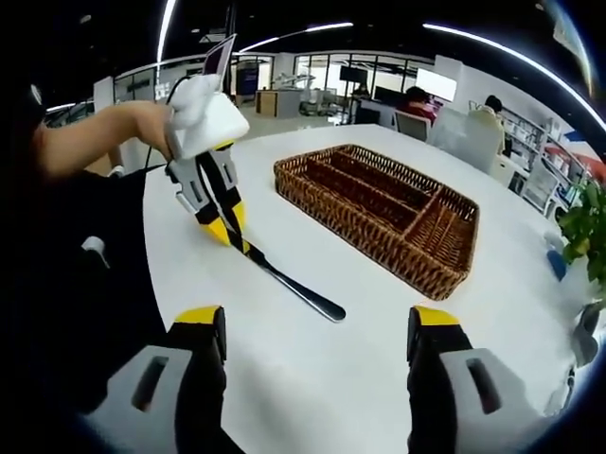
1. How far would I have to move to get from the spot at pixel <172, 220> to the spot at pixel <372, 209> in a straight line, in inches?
roughly 13.6 inches
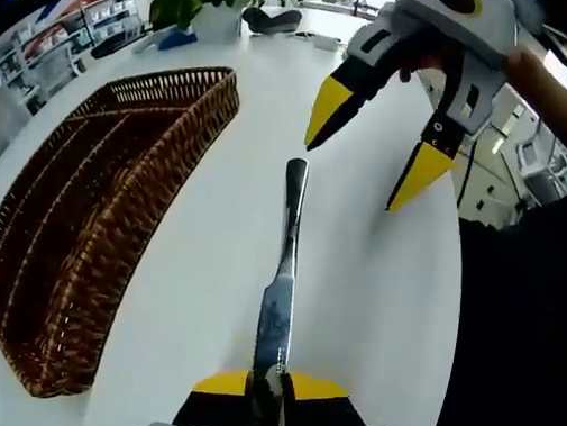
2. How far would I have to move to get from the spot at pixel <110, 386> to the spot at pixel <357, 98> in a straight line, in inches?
roughly 9.9 inches
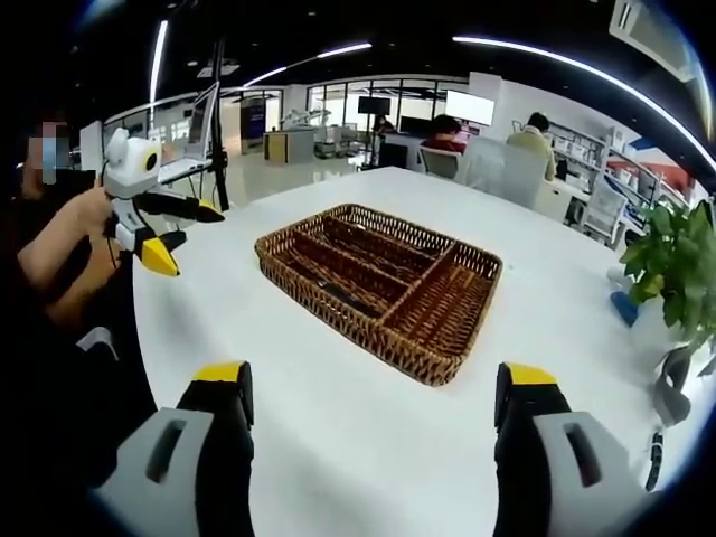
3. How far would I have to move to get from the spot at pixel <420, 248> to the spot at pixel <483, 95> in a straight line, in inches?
roughly 191.7 inches
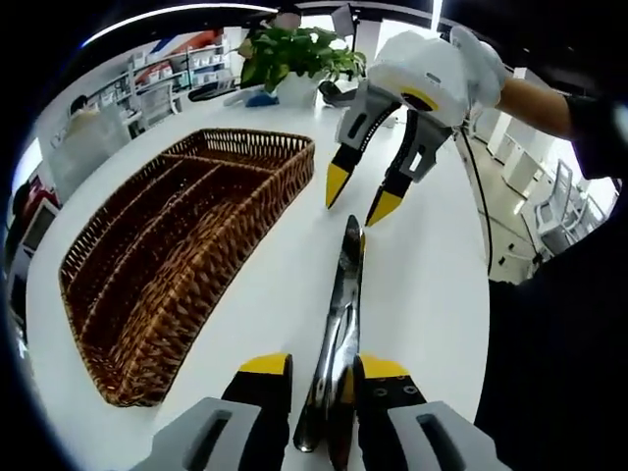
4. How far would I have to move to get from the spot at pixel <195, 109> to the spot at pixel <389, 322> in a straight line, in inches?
roughly 42.5 inches
